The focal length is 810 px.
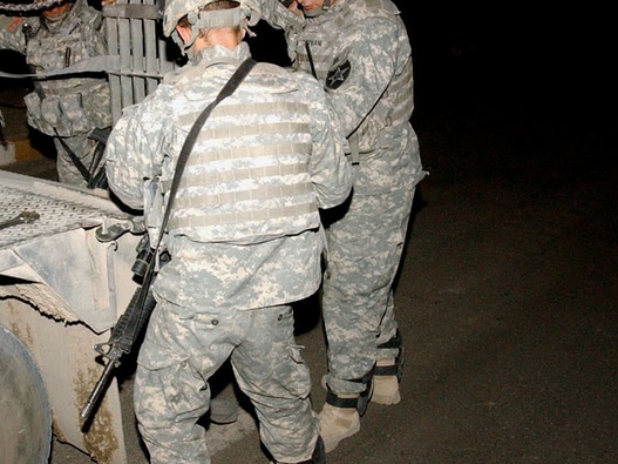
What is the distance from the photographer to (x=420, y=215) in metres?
7.12

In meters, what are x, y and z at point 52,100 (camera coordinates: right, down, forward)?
(-1.69, -0.86, 5.16)

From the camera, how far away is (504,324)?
519cm

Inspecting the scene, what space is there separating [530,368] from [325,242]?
86.0 inches

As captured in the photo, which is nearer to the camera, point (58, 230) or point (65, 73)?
point (58, 230)

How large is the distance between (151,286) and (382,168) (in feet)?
4.48

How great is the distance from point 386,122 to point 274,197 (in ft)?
4.06

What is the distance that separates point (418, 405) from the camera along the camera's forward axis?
14.0 feet

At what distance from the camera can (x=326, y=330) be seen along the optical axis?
12.9 ft

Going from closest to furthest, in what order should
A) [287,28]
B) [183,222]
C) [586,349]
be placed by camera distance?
[183,222] → [287,28] → [586,349]

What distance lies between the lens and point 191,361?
2765mm

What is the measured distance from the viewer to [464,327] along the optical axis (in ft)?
16.9

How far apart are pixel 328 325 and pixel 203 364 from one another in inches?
48.4

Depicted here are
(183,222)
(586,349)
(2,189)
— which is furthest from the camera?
(586,349)

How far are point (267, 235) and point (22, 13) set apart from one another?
312 cm

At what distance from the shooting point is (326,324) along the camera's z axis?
156 inches

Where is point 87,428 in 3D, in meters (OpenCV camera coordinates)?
(-0.90, 0.79, 3.22)

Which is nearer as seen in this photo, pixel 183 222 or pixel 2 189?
pixel 183 222

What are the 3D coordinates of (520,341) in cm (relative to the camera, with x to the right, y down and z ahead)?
(123, 64, 499)

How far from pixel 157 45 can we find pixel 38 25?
1623mm

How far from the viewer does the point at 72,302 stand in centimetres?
274

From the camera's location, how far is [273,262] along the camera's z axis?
2.75 meters
